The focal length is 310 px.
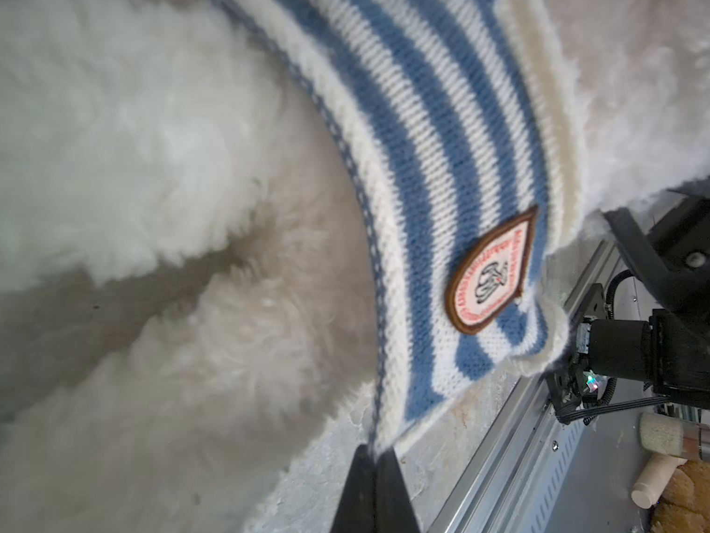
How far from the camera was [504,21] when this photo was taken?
0.08m

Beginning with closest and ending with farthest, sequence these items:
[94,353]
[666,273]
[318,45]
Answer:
[318,45] → [94,353] → [666,273]

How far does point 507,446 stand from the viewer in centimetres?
26.3

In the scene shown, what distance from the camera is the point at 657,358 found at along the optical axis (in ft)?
0.98

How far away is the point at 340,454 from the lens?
0.544 feet

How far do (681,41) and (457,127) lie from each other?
7.1cm

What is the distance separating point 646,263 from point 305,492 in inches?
8.16

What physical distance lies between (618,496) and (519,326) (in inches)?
22.21

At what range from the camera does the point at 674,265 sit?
0.498ft

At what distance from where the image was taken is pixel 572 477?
33.8cm

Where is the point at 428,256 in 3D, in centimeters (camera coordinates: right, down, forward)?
(1.8, -0.2, 7.8)

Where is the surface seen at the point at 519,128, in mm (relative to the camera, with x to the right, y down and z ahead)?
(44, -34, 82)

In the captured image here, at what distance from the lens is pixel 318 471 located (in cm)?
15.8

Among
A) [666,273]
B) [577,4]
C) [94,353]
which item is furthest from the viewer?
[666,273]

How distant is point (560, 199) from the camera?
0.09 metres

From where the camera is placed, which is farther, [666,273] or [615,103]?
[666,273]

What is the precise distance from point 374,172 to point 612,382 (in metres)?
0.51

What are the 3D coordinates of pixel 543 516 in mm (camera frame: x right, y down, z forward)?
(189, 233, 290)

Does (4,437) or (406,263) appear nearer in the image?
(406,263)

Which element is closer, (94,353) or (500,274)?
(500,274)

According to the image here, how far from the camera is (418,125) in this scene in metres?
0.07

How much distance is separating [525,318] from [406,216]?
6.6 centimetres

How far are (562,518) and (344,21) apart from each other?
45.6 centimetres
